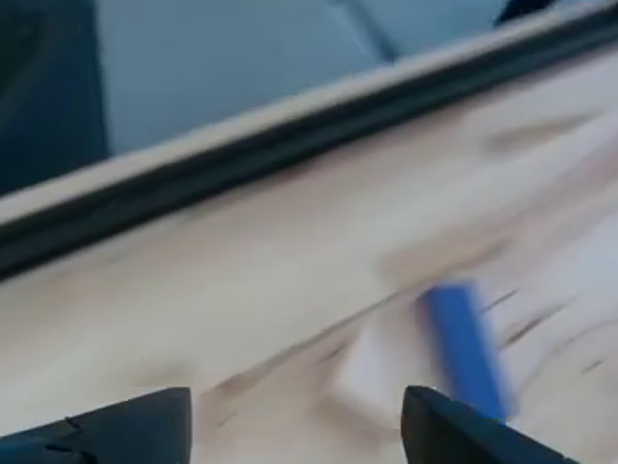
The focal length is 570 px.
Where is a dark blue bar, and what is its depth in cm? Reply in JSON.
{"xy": [468, 352], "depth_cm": 29.2}
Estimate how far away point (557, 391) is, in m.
0.306
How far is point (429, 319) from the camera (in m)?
0.311
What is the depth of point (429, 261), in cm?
32.6
